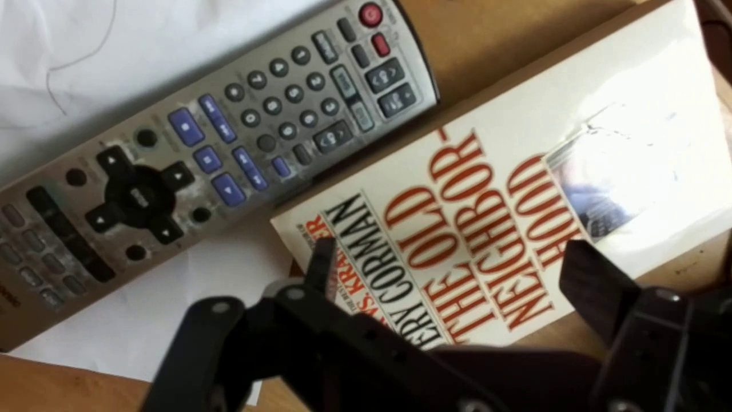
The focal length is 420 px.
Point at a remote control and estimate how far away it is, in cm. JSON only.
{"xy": [225, 147], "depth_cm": 15.4}
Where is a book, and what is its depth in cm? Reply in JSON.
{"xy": [580, 153], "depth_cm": 16.9}
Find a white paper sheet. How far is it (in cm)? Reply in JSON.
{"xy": [92, 52], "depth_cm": 14.9}
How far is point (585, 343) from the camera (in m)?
0.217
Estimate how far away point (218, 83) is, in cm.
15.0
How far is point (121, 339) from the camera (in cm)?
18.6
